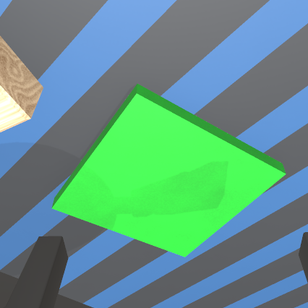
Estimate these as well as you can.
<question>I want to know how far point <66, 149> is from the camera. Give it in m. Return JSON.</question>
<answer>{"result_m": 0.211}</answer>
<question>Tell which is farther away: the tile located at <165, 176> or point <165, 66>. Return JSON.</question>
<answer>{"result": "tile located at <165, 176>"}</answer>
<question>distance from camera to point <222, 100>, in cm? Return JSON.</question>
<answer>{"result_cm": 18.9}</answer>
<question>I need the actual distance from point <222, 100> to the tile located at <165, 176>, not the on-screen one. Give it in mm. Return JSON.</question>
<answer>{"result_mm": 52}</answer>
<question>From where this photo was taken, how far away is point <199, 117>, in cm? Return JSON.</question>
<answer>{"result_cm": 19.6}</answer>
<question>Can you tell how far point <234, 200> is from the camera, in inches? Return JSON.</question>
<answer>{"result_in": 8.9}</answer>
